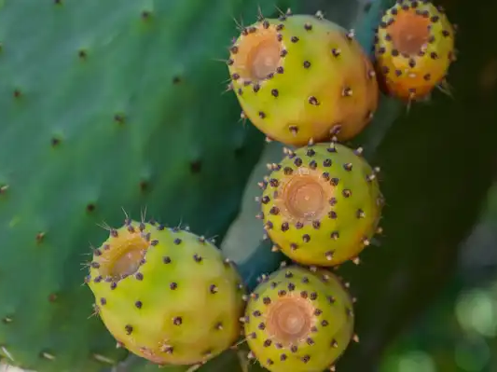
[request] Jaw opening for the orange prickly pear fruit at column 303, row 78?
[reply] 2.0 inches.
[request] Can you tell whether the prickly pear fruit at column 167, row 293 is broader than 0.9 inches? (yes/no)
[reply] Yes.
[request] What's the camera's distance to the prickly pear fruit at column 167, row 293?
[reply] 17.2 inches.
